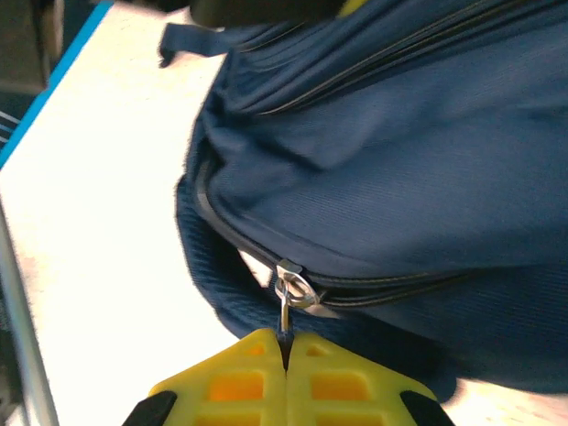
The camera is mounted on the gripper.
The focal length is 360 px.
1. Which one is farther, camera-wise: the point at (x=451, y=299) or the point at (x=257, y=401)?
The point at (x=451, y=299)
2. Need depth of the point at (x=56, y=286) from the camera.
About 333 mm
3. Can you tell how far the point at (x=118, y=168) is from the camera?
About 341 mm
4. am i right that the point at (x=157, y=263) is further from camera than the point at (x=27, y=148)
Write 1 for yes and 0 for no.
0
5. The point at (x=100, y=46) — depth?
About 459 mm
